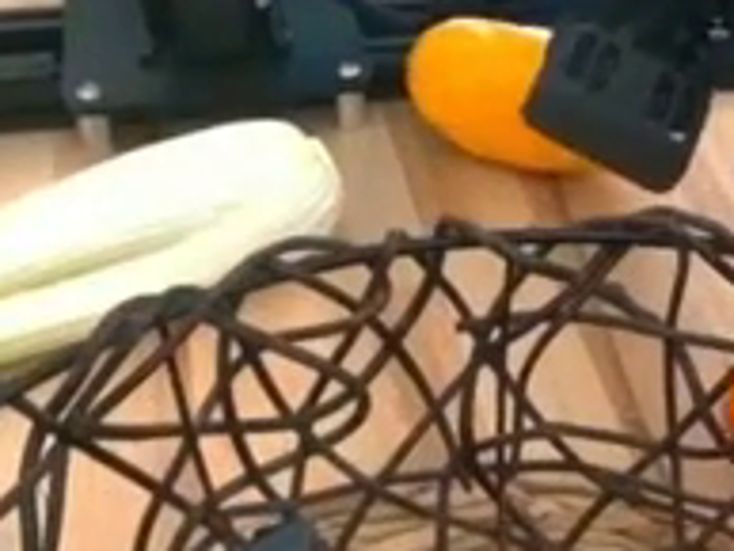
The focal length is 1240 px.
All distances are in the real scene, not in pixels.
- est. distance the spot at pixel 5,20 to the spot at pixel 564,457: 38.9 centimeters
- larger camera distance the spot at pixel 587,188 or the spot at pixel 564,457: The spot at pixel 587,188
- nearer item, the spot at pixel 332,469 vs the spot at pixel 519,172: The spot at pixel 332,469
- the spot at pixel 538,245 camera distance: 28.4 centimeters
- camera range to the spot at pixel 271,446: 30.2 centimeters
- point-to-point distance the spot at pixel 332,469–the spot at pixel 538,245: 8.7 centimeters
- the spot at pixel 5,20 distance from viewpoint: 59.3 centimeters
